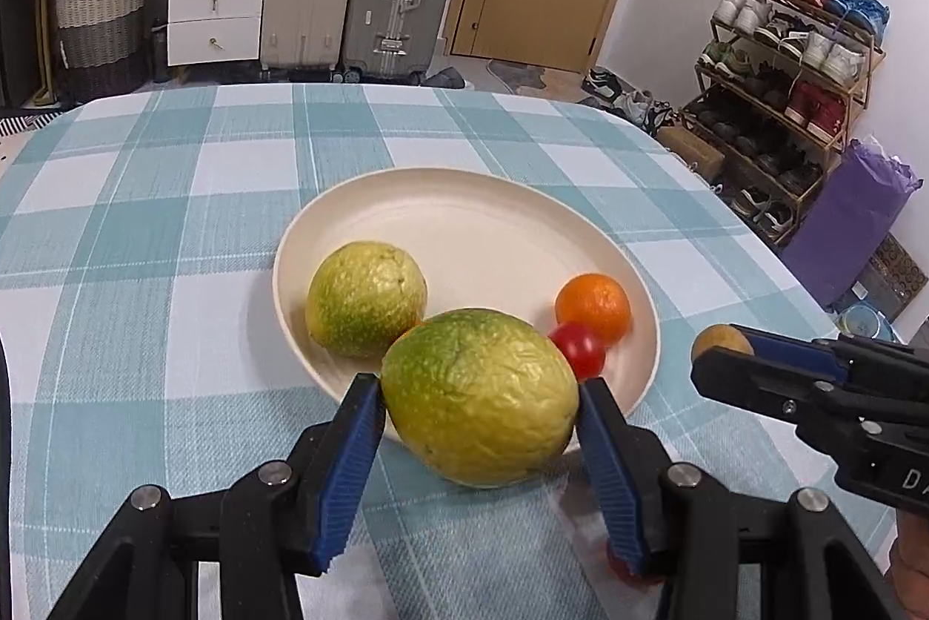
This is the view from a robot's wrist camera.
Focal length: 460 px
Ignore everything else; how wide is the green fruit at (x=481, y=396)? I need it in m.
0.044
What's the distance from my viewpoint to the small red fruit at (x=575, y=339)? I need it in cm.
19.9
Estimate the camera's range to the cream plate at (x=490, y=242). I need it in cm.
28.0
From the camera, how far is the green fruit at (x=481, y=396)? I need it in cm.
9.8
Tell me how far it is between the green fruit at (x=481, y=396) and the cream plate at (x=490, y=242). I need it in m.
0.187
